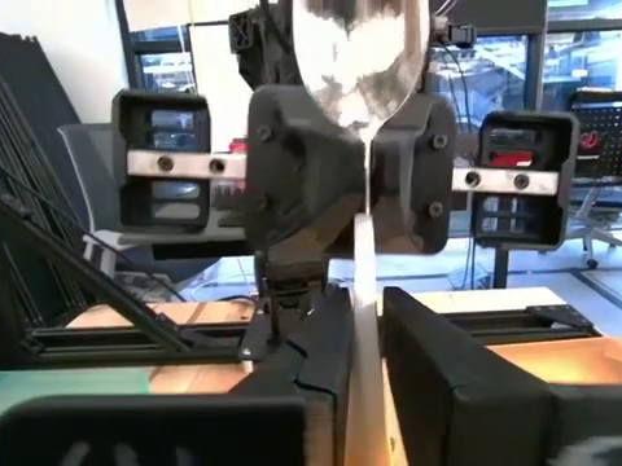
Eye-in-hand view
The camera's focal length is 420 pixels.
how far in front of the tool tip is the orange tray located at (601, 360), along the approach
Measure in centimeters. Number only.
25.1

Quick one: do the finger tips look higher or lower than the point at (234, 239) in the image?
lower

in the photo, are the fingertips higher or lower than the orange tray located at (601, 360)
higher

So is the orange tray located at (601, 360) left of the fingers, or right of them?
right

